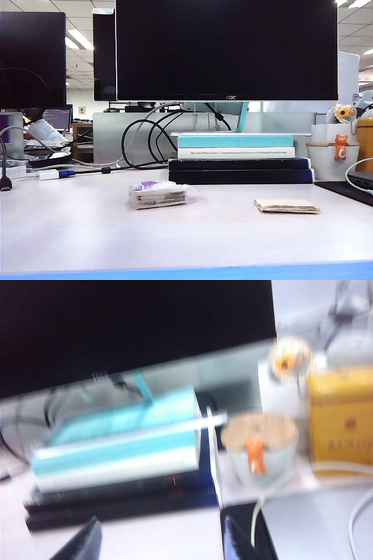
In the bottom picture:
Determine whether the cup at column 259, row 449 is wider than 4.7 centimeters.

yes

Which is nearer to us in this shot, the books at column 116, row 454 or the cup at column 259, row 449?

cup

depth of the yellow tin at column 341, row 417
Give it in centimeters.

33.2

